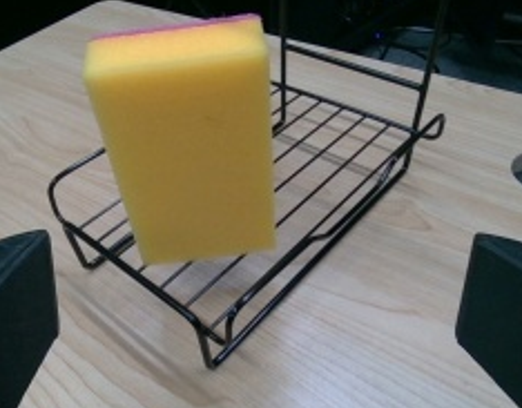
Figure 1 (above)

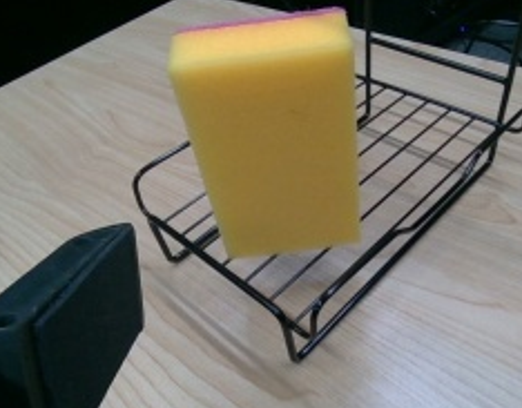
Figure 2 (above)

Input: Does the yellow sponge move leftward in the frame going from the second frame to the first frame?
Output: Yes
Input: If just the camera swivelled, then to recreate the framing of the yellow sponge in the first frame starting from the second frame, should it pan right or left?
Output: Right
